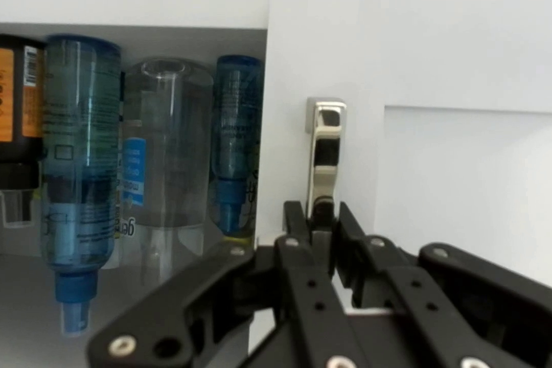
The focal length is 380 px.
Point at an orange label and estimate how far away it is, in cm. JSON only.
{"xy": [6, 97], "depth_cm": 23.3}
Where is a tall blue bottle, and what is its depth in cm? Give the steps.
Position in the image: (80, 113)
Endpoints: (76, 334), (83, 36)
Size in the image = sqrt((83 - 76)^2 + (334 - 36)^2) = 298 px
True size ≈ 19.6 cm
Depth = focal length * true size / size in the image = 380 * 19.6 / 298 = 25.0 cm
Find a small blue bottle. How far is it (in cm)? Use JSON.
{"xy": [237, 117], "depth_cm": 26.2}
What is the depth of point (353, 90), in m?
0.180
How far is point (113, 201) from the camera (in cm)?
26.2
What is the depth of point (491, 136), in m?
0.177
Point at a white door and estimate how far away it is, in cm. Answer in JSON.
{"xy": [472, 204], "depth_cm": 18.0}
